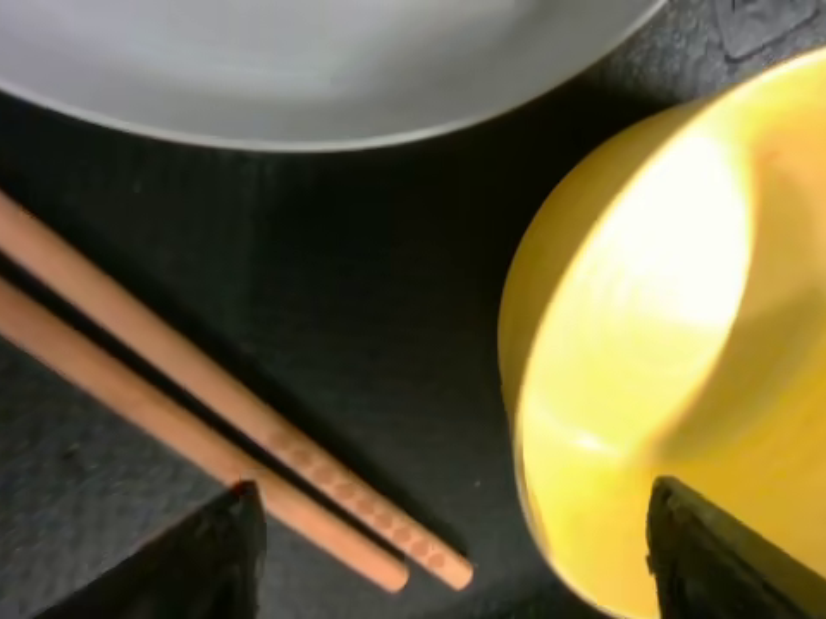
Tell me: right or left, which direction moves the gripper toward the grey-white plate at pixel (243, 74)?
left
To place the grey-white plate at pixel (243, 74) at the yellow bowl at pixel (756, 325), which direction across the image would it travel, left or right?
right
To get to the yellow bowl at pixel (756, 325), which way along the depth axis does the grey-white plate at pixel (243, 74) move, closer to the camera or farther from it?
farther
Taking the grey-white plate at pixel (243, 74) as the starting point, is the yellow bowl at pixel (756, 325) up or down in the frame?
down
